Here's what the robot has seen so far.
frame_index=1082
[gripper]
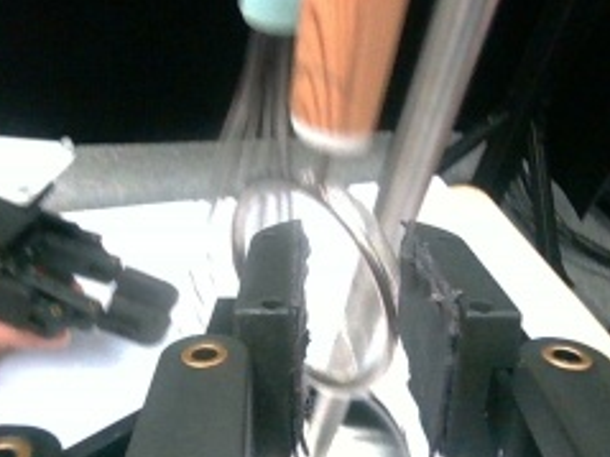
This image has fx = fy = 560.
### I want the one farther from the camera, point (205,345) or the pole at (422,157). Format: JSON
{"answer": "pole at (422,157)"}

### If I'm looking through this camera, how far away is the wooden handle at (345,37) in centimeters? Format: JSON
{"answer_cm": 12.1}

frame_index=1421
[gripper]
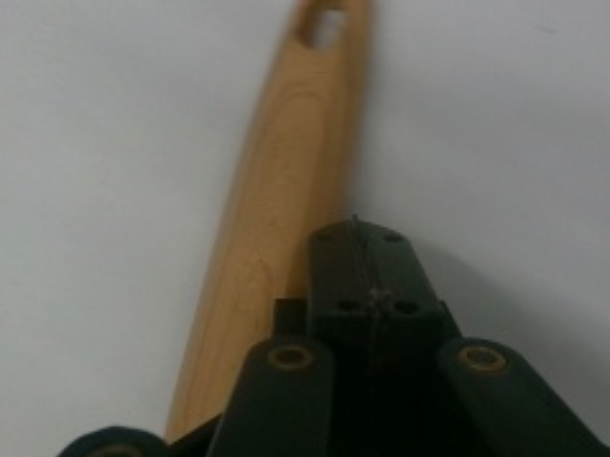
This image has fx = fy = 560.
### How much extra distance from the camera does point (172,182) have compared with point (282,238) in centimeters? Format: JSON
{"answer_cm": 2.7}

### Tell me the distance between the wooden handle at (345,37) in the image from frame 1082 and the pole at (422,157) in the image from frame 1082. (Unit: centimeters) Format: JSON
{"answer_cm": 7.0}

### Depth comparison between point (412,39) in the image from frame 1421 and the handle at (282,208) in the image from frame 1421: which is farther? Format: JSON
{"answer": "point (412,39) in the image from frame 1421"}

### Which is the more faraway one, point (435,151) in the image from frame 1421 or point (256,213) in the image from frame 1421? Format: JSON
{"answer": "point (435,151) in the image from frame 1421"}

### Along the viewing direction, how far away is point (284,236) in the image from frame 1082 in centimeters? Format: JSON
{"answer_cm": 10.3}

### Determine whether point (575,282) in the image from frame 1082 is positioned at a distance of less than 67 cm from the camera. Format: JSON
{"answer": false}

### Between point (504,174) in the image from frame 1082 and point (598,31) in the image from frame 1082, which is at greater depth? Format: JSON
{"answer": "point (504,174) in the image from frame 1082"}

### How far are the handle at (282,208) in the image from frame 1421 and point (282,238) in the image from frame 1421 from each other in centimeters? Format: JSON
{"answer_cm": 0.6}

